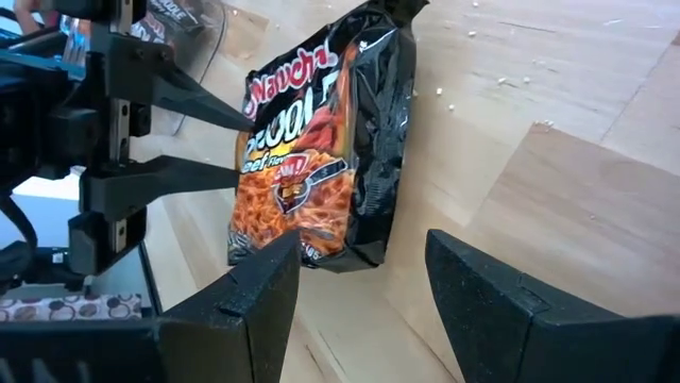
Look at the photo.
**Determine whether point column 183, row 77 is located at a distance greater than 40 centimetres from the camera. Reply YES or NO.**
NO

**Determine whether point column 337, row 165 is located at a distance greater than 7 centimetres from the camera. Reply YES or NO.**
YES

**Determine whether point column 196, row 183 is located at a distance greater than 50 centimetres from the camera. Reply YES or NO.**
NO

**Determine whether point column 565, row 244 is located at a distance greater than 4 centimetres from the camera. Reply YES or NO.**
YES

**Determine whether point column 564, row 234 is located at a distance greater than 7.5 centimetres from the camera. Reply YES or NO.**
YES

